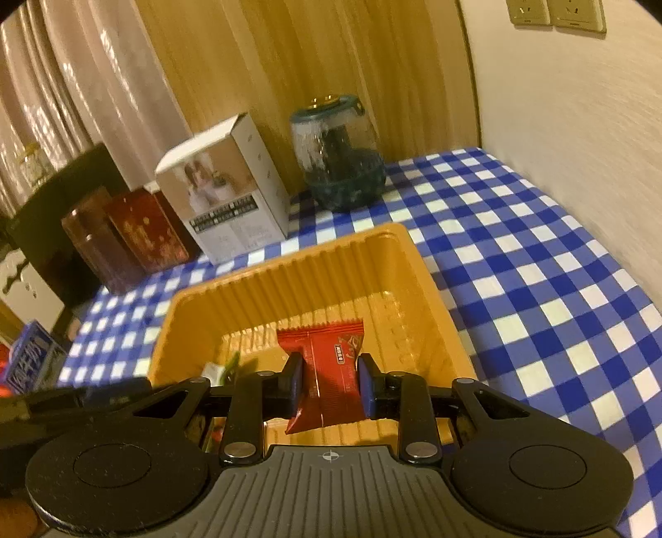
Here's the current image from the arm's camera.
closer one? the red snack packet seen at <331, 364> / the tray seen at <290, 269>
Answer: red snack packet
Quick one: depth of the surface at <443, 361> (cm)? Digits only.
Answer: 19.6
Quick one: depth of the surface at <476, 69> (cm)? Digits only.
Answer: 40.4
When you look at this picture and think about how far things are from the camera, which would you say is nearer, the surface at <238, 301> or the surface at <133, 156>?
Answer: surface at <238, 301>
